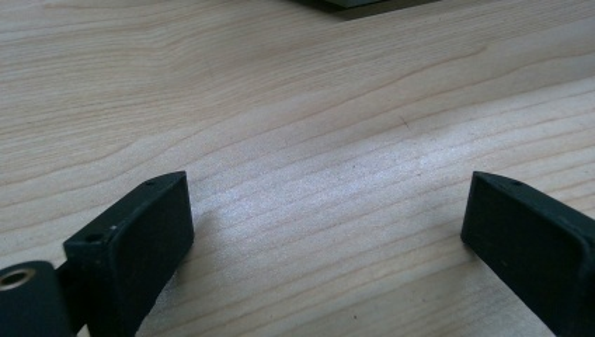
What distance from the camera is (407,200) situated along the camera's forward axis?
107mm

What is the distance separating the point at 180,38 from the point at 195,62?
1.8cm

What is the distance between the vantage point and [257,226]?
10.3cm

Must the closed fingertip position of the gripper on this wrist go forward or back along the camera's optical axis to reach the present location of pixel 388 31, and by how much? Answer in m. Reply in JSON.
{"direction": "forward", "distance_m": 0.031}

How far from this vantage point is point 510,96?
0.127m

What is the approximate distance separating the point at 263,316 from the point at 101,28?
15.0 cm

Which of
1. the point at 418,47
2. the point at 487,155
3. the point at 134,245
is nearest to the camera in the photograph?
the point at 134,245

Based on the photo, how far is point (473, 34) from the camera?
0.143 meters

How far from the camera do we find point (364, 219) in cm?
10.4

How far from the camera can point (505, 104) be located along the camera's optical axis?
12.5cm

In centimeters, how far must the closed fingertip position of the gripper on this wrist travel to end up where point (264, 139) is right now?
2.9

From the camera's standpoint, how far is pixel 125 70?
13.3 centimetres

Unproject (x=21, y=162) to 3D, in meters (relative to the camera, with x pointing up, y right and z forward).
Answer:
(0.003, -0.104, 0.114)

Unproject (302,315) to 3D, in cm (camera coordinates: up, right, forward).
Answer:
(-4.4, 0.1, 9.1)

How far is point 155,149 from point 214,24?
2.78 inches

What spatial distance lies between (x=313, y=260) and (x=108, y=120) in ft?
0.322

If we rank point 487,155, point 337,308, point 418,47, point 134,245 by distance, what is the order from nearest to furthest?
point 134,245
point 337,308
point 487,155
point 418,47

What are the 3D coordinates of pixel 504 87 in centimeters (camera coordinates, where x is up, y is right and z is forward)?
(3.5, 8.8, 12.9)

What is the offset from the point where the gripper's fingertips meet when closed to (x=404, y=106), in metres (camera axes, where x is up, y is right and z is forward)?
(0.033, 0.034, 0.011)

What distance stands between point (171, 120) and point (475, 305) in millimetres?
124

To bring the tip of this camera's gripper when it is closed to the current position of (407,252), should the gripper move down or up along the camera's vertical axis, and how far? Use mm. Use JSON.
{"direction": "down", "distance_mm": 20}

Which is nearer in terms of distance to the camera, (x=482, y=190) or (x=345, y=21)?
(x=482, y=190)

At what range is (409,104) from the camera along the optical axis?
12.5cm

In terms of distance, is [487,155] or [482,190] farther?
[487,155]

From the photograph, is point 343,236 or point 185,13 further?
point 185,13

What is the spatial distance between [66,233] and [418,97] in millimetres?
140

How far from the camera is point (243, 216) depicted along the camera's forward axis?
104mm
